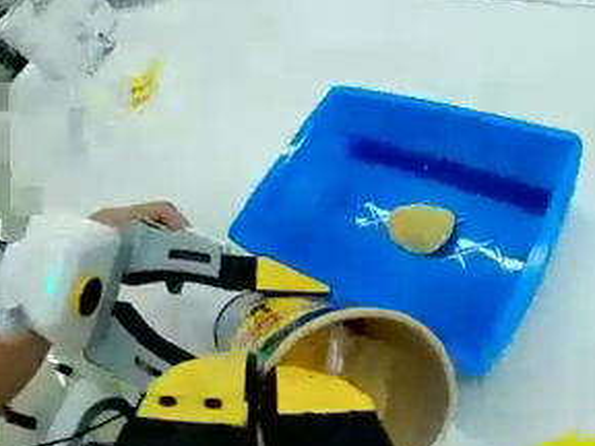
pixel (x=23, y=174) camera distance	84.0 centimetres
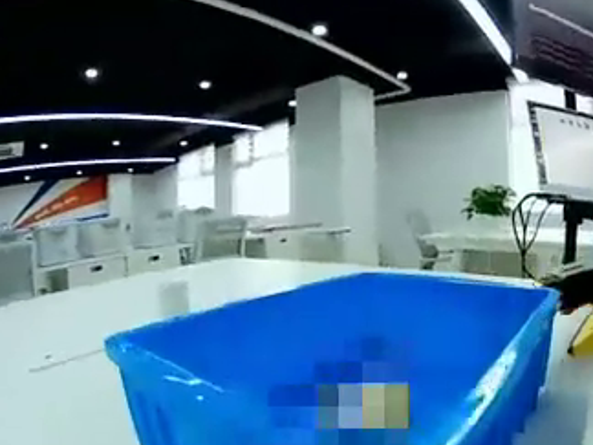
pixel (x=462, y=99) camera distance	454.2 centimetres
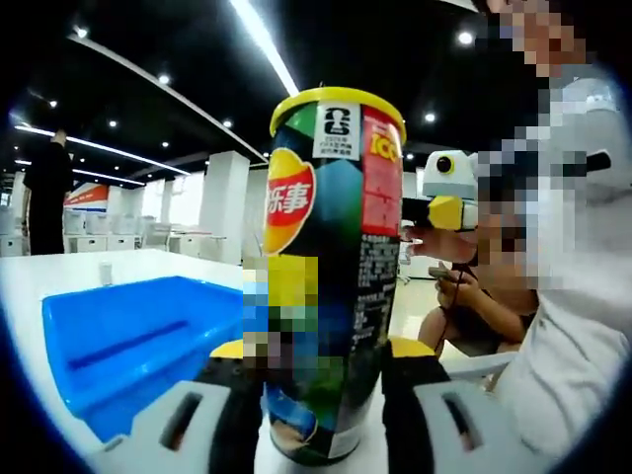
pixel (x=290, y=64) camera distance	178.6 centimetres
